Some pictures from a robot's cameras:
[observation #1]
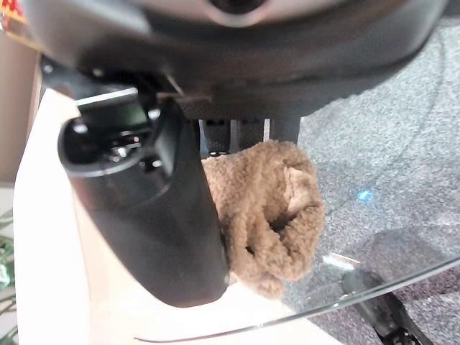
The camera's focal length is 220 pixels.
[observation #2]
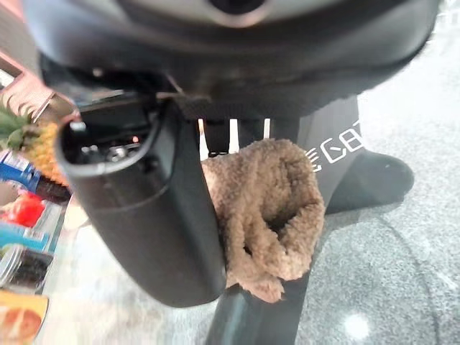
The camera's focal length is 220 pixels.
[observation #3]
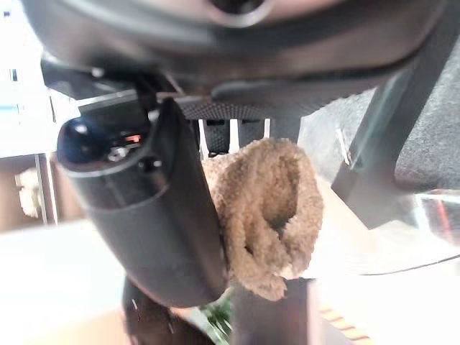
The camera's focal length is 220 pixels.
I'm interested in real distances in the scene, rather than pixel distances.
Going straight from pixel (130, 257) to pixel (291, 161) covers 6.6 cm.
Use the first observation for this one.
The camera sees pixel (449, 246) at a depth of 37.2 cm.
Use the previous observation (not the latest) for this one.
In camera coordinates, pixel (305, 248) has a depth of 8.2 cm.
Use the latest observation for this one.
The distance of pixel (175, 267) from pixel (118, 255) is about 1.7 cm.
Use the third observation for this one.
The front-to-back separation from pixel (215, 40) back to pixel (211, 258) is 3.3 cm.
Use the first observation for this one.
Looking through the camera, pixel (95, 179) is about 5.0 cm away.
